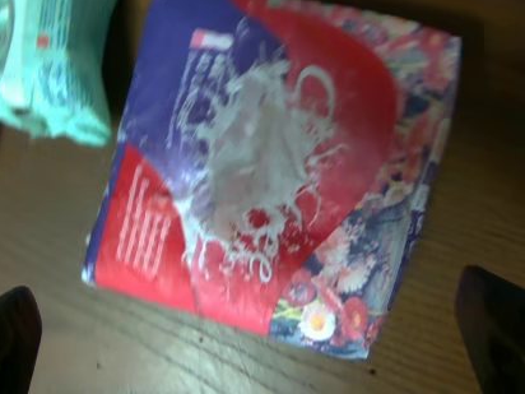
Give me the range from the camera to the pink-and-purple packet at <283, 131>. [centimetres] 14.9
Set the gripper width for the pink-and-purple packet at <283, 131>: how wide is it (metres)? 0.118
